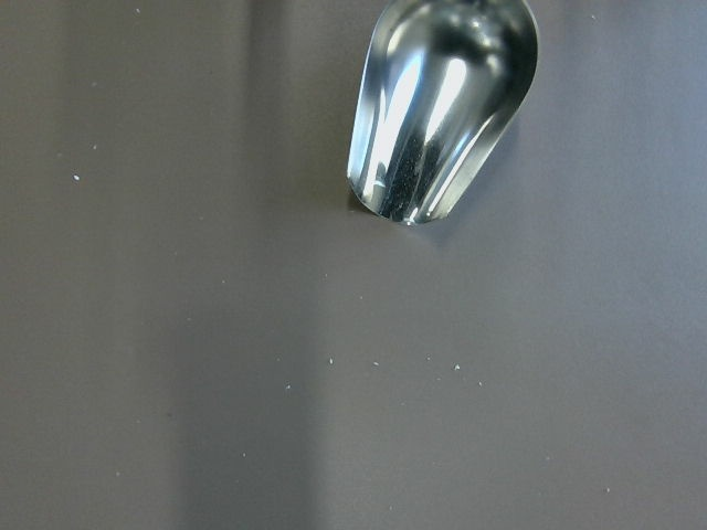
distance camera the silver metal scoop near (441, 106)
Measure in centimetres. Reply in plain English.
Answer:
Maybe 31.0 cm.
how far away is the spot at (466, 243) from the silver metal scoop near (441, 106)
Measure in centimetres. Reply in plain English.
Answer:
Close to 8.7 cm.
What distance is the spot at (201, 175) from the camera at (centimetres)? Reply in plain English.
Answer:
The depth is 33.4 cm.
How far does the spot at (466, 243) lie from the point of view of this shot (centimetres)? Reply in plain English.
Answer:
It's 32.9 cm away.
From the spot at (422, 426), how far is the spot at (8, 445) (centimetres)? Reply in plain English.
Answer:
Around 26.8 cm, point to point.
